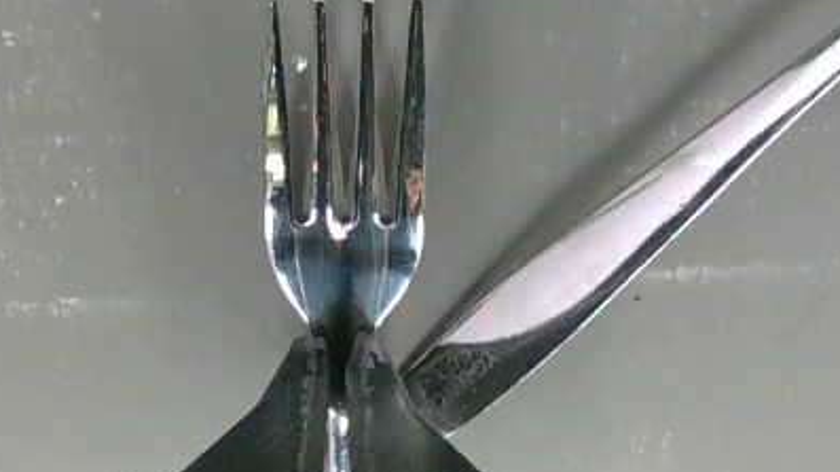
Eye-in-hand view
Q1. Give me the range from the camera to the silver fork near [345, 269]. (in centimetres) Format: JSON
A1. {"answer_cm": 13.3}

